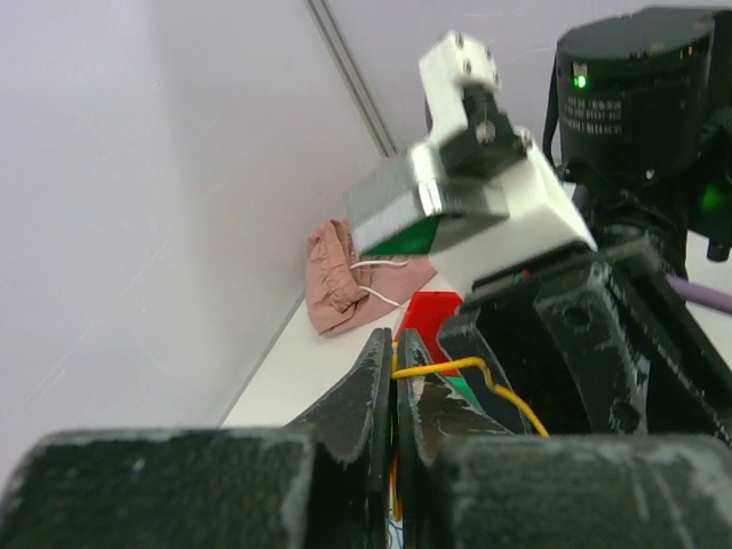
Prompt: Is distance camera to the point at <148, 396> smaller than 1000 mm?
Response: Yep

Prompt: Tell me the distance from the viewpoint to the point at <31, 253>. I need it in millimetres. A rough figure will do. Number only.
Response: 586

Prompt: What is the Euclidean distance between the point at <84, 88> and the point at <406, 100>? I need it in millimetres. A rough figure will do. Number only.
Response: 559

